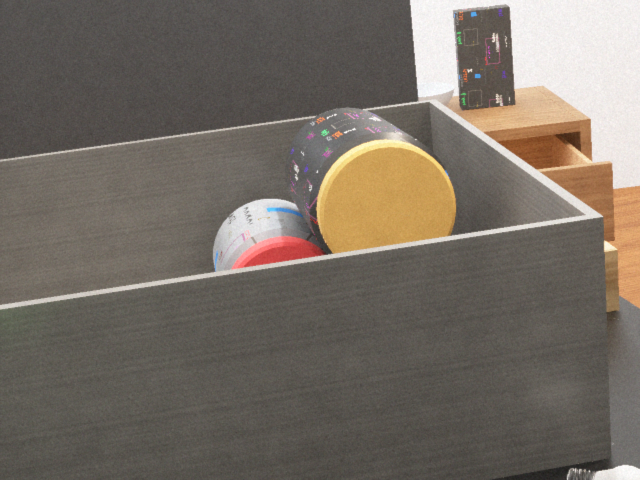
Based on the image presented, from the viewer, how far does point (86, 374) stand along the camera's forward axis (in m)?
0.48

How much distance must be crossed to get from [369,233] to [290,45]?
0.48 meters

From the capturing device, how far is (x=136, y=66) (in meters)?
1.00

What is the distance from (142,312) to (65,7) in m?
0.57

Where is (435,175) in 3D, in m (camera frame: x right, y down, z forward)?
(0.060, -0.034, 0.590)

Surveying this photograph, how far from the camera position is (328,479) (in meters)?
0.51

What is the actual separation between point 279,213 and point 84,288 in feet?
0.53

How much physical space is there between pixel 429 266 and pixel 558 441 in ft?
0.36

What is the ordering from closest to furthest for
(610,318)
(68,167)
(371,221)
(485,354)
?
(485,354) < (371,221) < (610,318) < (68,167)

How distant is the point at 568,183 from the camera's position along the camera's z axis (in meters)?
1.60

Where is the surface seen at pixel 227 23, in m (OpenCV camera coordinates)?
(-0.083, -0.195, 1.015)

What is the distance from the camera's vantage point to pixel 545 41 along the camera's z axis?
365.4cm

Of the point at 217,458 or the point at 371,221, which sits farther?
the point at 371,221

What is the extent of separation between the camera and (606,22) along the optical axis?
3648 millimetres

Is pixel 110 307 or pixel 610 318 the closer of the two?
pixel 110 307

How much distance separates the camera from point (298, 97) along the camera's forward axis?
105.0cm

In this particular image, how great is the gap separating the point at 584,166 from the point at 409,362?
1.15m

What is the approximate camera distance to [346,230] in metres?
0.59

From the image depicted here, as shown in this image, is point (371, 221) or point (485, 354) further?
point (371, 221)

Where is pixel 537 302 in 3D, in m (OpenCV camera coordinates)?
(0.097, 0.028, 0.504)

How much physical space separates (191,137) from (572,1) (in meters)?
3.08

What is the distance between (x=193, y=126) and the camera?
40.66 inches

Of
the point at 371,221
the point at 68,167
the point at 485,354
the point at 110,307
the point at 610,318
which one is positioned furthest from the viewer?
the point at 68,167
